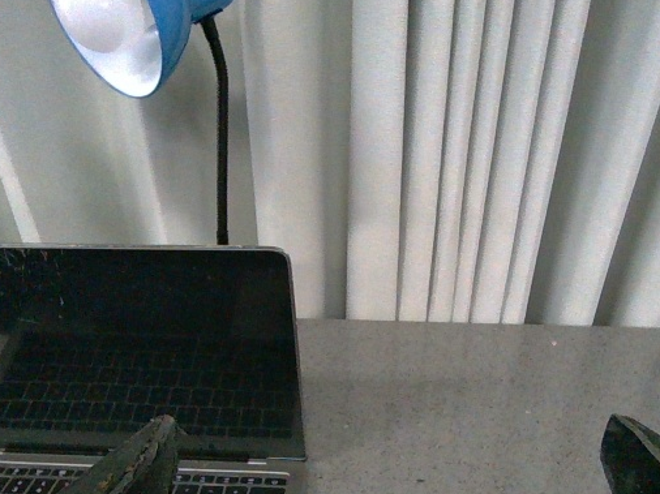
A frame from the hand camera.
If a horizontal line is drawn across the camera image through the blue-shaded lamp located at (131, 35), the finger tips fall below it.
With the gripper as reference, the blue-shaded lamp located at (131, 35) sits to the left.
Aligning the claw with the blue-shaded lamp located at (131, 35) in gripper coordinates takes 151 millimeters left and 59 millimeters up.
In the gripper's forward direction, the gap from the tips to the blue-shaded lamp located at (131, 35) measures 325 millimeters.
